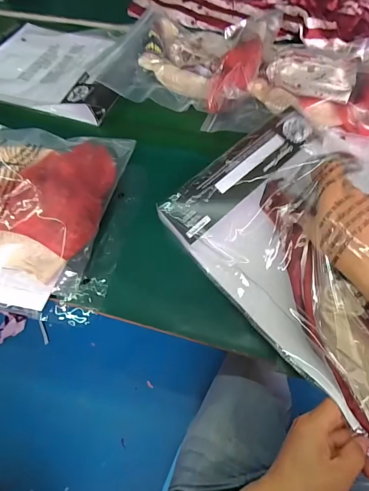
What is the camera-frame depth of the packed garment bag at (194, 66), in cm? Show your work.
Edges: (94, 64), (261, 67)
True size across the view ~ 36.4 cm
Apparent size = sqrt((261 - 94)**2 + (67 - 64)**2) = 167 px
Focal length ~ 310 px
Distance from the camera = focal length * true size / apparent size = 310 * 36.4 / 167 = 67.6 cm
